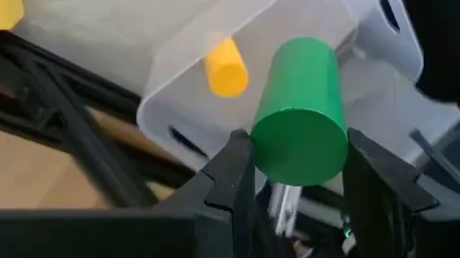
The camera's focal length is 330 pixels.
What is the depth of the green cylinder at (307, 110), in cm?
10.6
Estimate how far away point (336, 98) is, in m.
0.11
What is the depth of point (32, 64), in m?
0.23
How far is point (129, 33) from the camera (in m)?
0.27
